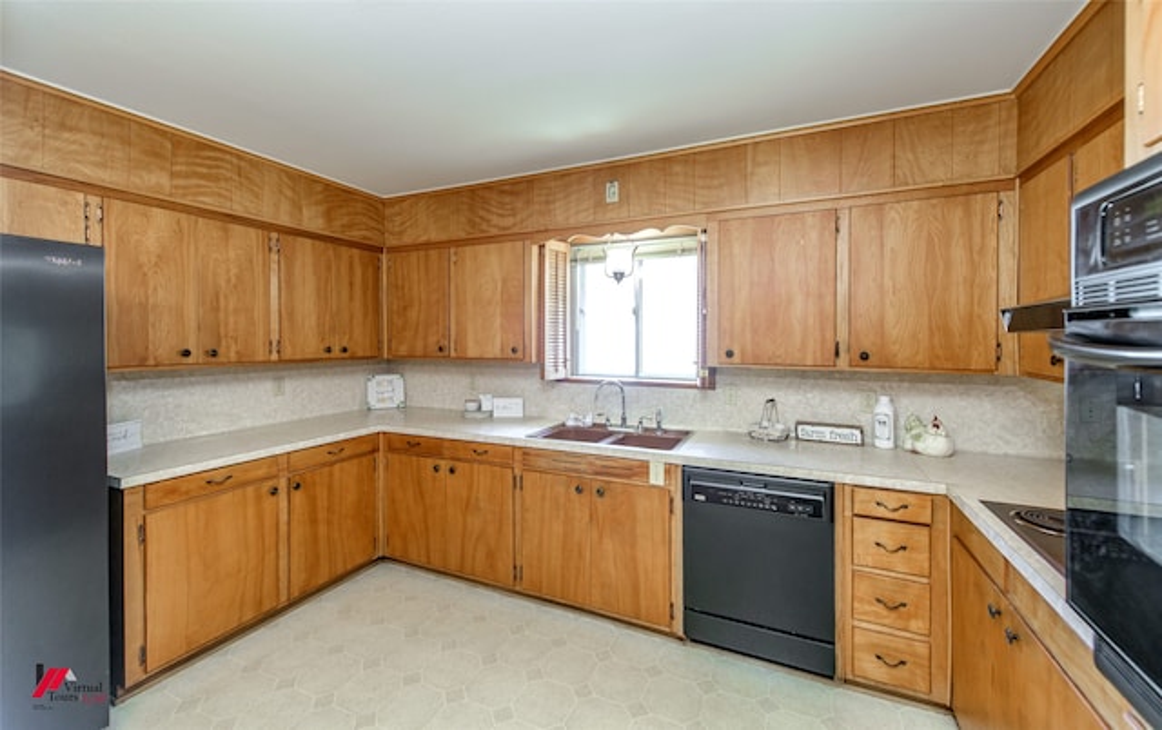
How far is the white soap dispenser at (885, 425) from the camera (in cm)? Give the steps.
Edges: (883, 394), (884, 449)
Real span ≈ 28.1 cm
Span in the image = √((884 − 883)² + (449 − 394)²) = 55 px
Focal length ≈ 490 px
Depth = focal length × real span / span in the image = 490 × 28.1 / 55 = 250.3 cm
